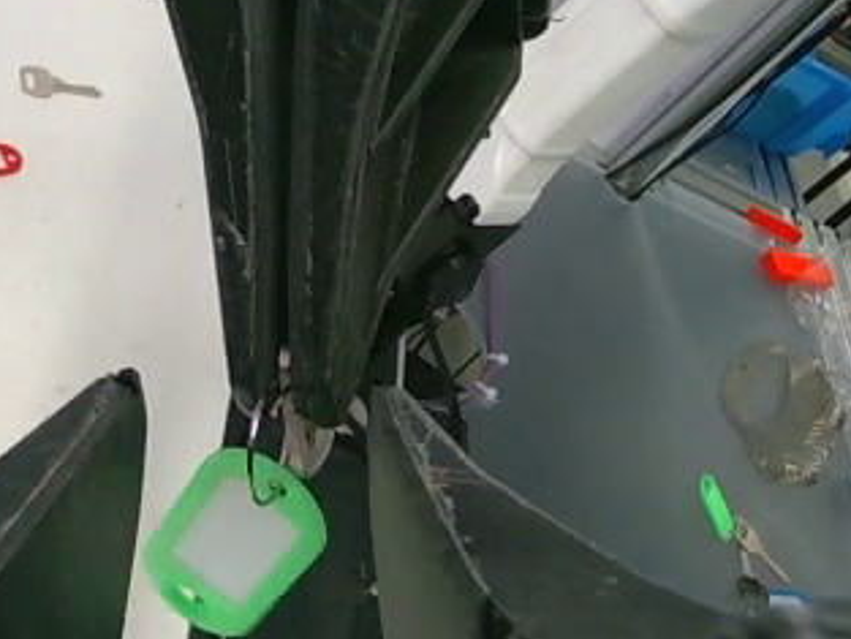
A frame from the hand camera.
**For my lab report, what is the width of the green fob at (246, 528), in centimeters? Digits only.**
2.1

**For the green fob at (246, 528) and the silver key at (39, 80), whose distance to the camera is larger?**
silver key

